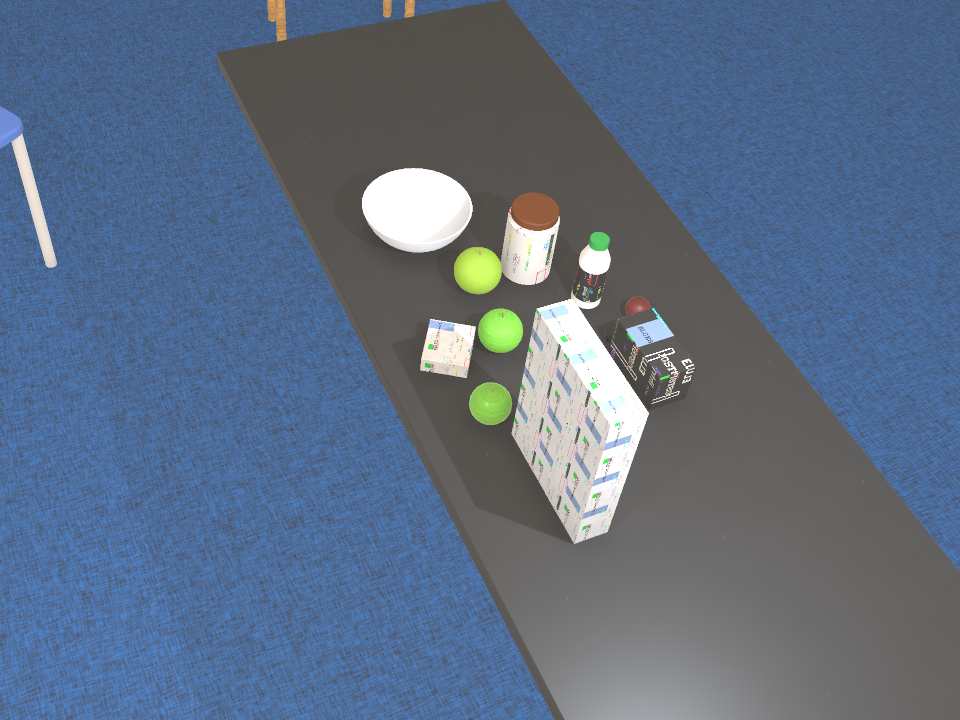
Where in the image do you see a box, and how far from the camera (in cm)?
(652, 358), 166.4 cm

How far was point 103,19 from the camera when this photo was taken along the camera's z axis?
12.004 ft

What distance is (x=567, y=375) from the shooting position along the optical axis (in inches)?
55.44

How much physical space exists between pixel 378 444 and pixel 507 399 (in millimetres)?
1121

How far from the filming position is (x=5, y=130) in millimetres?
2598

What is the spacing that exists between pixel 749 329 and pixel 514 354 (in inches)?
15.36

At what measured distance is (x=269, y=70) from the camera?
213.4 cm

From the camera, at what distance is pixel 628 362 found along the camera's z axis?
171.6cm

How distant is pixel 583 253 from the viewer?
1757 mm

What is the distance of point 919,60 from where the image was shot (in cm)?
395.7

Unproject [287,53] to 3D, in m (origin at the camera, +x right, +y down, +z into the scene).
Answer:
(-0.367, -0.585, 2.173)

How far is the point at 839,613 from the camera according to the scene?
1.511m

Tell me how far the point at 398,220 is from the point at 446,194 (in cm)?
9.2

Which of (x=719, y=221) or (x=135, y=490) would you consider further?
(x=719, y=221)

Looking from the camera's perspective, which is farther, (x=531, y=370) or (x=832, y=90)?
(x=832, y=90)

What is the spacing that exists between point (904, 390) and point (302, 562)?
1.614 metres

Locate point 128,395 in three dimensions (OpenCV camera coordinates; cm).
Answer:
(-84.1, 8.5, 272.3)

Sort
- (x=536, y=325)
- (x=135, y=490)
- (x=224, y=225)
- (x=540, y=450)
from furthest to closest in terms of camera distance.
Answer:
1. (x=224, y=225)
2. (x=135, y=490)
3. (x=540, y=450)
4. (x=536, y=325)
